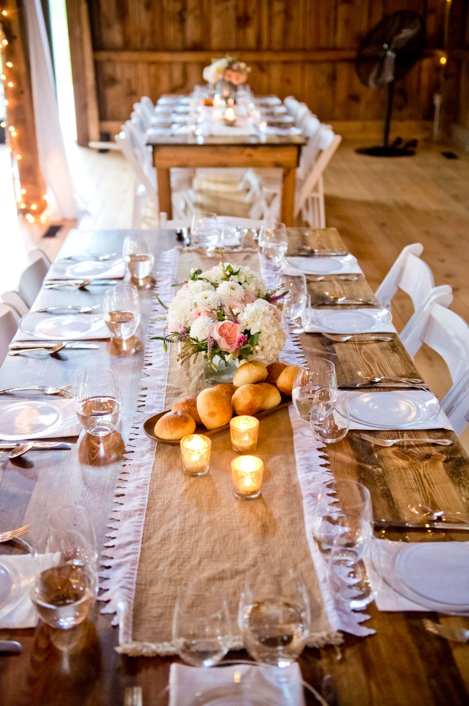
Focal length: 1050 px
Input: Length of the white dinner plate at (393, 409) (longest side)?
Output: roughly 0.20 meters
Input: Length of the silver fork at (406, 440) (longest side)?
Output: roughly 0.19 meters
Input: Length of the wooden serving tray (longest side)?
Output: roughly 0.32 meters
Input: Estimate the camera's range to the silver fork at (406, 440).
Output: roughly 2.23 meters
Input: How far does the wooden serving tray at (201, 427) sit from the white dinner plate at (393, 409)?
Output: roughly 0.44 meters
